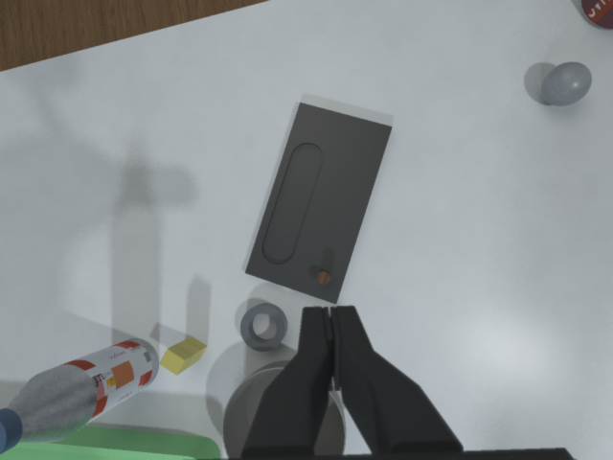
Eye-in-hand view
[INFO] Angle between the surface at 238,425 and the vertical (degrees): 12
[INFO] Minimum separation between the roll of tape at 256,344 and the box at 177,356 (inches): 2.0
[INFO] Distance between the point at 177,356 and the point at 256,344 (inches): 3.2
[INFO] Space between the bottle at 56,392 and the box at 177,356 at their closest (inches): 1.3
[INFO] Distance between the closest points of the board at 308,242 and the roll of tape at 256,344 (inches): 1.0
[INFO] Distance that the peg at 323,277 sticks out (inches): 0.8
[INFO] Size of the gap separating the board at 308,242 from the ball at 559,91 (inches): 6.2
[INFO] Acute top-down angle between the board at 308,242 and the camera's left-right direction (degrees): 72
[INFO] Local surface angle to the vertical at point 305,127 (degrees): 90
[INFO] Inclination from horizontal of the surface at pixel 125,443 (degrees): 90
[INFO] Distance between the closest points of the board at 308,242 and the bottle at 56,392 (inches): 5.7
